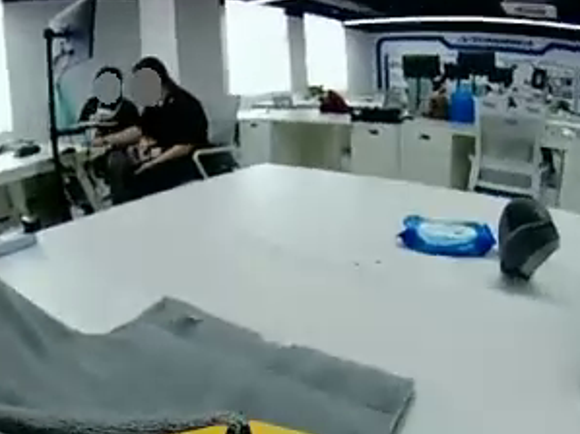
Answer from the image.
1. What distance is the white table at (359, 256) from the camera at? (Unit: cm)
About 68.5 cm
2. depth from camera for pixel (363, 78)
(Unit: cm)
About 666.5 cm
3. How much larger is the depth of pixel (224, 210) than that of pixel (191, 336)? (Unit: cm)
About 52.0 cm
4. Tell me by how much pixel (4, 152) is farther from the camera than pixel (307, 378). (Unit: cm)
About 235.9 cm
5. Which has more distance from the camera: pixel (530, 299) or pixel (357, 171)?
Pixel (357, 171)
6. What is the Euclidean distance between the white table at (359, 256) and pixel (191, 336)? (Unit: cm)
About 34.2 cm
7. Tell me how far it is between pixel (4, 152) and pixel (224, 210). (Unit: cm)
About 283.7 cm
